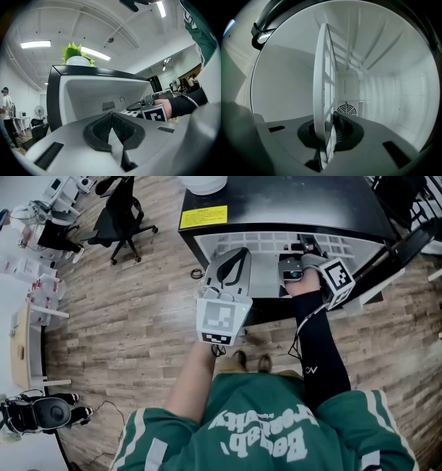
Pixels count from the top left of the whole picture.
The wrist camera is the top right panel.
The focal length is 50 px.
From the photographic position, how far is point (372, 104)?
17.8cm

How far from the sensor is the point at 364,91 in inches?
7.41

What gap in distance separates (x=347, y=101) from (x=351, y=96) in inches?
0.94

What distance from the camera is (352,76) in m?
0.20

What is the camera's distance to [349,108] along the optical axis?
0.19 m

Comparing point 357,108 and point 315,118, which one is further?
point 357,108

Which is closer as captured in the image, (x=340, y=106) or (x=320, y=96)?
(x=320, y=96)

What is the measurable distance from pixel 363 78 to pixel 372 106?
123 mm

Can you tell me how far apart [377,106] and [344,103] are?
0.488 ft

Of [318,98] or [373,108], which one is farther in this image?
[373,108]

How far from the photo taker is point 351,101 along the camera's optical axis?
19.1 cm

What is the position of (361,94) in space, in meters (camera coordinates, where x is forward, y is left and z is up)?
(0.189, -0.119, -0.031)

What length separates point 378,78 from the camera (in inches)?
7.00

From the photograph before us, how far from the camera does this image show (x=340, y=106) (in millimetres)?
193

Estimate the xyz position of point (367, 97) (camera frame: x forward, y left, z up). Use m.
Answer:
(0.184, -0.145, -0.044)

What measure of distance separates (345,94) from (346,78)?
0.208ft

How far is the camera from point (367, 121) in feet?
0.18

